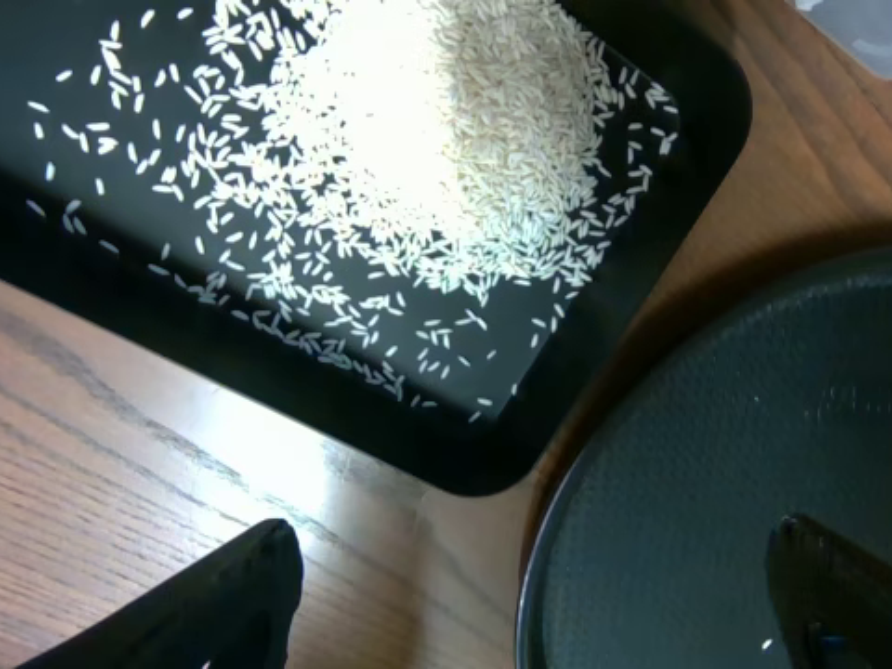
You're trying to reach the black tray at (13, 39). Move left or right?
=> left
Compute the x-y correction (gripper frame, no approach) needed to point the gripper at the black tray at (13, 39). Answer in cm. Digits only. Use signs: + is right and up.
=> [-17.5, 7.3]
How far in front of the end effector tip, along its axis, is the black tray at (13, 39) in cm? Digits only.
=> 15.3
